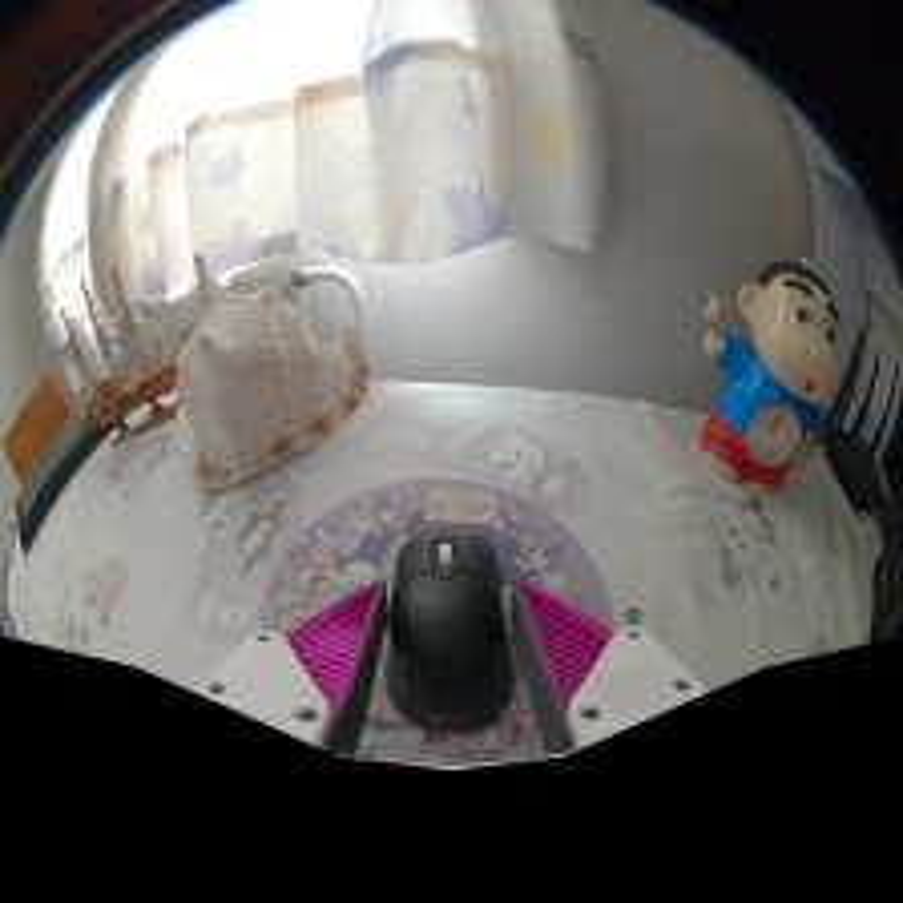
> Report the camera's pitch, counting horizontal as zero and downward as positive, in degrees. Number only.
44
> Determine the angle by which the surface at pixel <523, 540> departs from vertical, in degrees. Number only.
88
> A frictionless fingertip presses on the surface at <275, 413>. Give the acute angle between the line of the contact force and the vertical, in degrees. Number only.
89
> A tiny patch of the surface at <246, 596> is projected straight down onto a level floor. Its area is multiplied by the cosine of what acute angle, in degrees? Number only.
0
